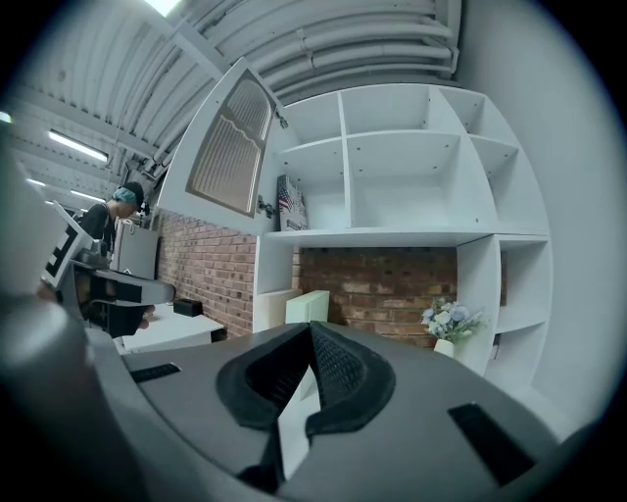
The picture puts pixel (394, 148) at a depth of 41.6 cm.
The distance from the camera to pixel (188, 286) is 109.7 cm.
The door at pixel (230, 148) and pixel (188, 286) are 132.8 cm apart.
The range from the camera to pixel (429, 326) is 36.4 cm.
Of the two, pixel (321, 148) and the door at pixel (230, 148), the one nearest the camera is the door at pixel (230, 148).
